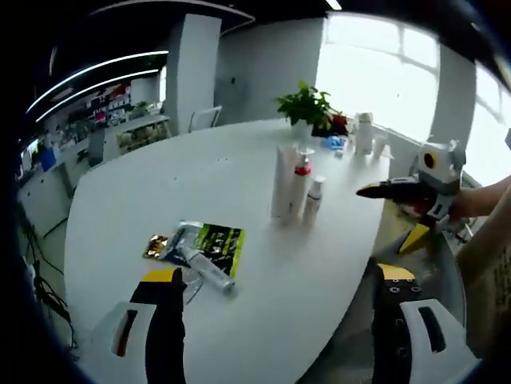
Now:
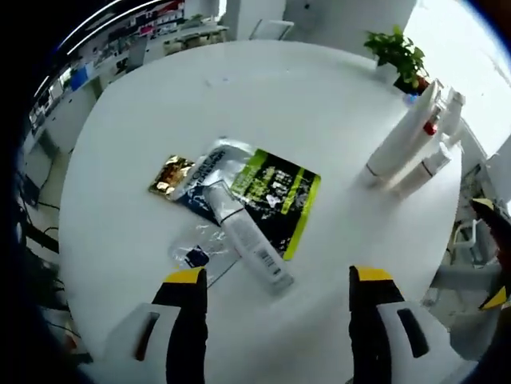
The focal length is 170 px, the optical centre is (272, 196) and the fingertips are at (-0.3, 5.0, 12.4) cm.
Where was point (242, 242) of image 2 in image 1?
[202, 267]
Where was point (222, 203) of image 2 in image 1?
[189, 252]
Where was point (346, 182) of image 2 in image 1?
[264, 228]
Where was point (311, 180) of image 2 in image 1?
[238, 233]
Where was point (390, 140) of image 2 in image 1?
[274, 190]
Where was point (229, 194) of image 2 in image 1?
[192, 249]
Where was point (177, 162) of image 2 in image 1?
[158, 238]
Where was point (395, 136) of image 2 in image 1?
[275, 186]
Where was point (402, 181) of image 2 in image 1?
[304, 213]
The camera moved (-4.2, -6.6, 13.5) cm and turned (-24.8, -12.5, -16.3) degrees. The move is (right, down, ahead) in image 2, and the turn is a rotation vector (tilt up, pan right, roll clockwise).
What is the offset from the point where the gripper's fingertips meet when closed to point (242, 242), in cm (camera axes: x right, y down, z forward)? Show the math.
Match in image 1: (202, 267)
Lens distortion: too large to triangulate
Depth ≈ 14.3 cm
Right of the camera ≈ -2.6 cm
Down from the camera ≈ 4.0 cm
From the fingertips = (right, down, depth) - fingertips = (-2.6, 4.0, 14.3) - (-0.3, 5.0, 12.4) = (-2.3, -1.0, 1.9) cm
Between the fingers? no
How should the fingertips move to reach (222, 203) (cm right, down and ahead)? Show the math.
Match in image 1: (189, 252)
Lens distortion: too large to triangulate
Depth ≈ 16.1 cm
Right of the camera ≈ -4.9 cm
Down from the camera ≈ 0.7 cm
From the fingertips = (right, down, depth) - fingertips = (-4.9, 0.7, 16.1) - (-0.3, 5.0, 12.4) = (-4.6, -4.3, 3.7) cm
Between the fingers? no
